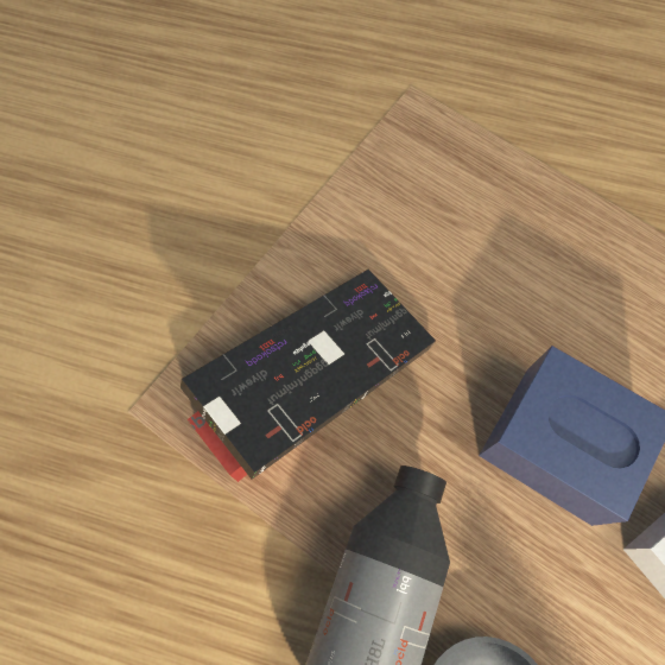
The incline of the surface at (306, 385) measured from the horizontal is 19 degrees.
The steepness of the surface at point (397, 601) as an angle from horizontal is 8 degrees.
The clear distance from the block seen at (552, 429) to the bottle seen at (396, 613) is 3.5 centimeters.
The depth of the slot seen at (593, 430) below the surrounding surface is 0.5 centimeters.
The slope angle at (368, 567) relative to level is 31 degrees.
